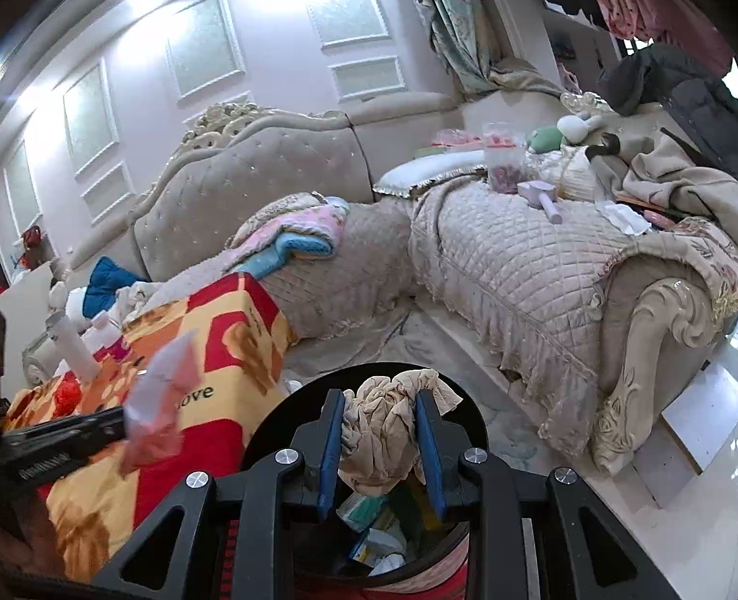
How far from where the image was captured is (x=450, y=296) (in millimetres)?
1033

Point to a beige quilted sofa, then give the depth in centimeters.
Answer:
[542, 270], 54.6 centimeters

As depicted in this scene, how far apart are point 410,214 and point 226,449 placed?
1.208 m

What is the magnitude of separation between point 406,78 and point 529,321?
1920 millimetres

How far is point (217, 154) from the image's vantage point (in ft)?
4.810

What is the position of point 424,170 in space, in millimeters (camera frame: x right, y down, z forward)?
(267, -634, 1345)

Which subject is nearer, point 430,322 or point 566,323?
point 566,323

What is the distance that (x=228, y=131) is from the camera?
1487 mm

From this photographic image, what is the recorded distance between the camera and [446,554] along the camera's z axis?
12.7cm

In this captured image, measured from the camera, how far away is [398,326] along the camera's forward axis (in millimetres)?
1173

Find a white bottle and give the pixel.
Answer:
[76, 348]

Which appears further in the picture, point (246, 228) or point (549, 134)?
point (246, 228)

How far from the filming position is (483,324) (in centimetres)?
83.4

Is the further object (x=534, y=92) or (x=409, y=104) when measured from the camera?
(x=409, y=104)

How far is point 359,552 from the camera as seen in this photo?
27.9 centimetres

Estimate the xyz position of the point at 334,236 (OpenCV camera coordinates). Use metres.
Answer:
(-0.128, -0.233, 1.084)

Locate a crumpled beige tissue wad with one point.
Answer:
[382,436]

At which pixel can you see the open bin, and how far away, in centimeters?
(275, 416), 26.1 centimeters

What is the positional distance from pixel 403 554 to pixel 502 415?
1.796 ft

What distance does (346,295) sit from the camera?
119.2cm

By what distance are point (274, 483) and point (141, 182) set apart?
2270 mm
